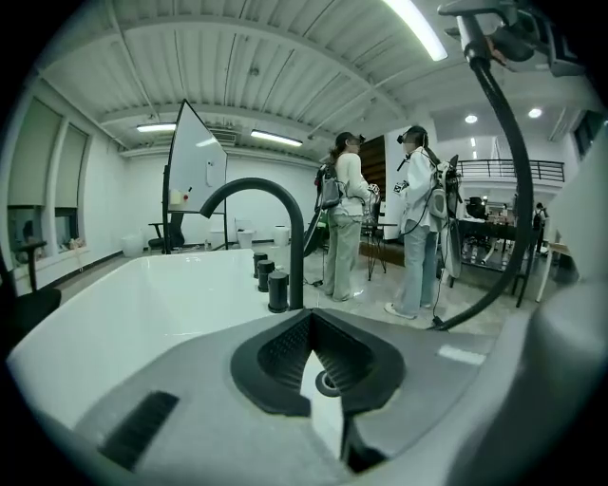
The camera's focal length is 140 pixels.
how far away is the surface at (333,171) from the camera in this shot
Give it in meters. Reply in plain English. 1.14 metres from the camera.
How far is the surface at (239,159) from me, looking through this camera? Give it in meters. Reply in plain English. Looks like 3.44 metres.
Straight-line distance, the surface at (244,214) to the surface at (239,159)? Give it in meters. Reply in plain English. Approximately 1.54 metres.
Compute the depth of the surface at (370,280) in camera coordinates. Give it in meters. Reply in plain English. It's roughly 1.81 metres from the lens.
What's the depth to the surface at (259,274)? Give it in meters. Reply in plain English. I'd estimate 0.38 metres.
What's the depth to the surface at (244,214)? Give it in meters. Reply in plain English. It's about 3.78 metres away.
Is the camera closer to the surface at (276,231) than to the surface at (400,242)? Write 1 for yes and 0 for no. 0
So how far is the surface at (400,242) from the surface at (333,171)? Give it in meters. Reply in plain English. That's roughly 2.56 metres.
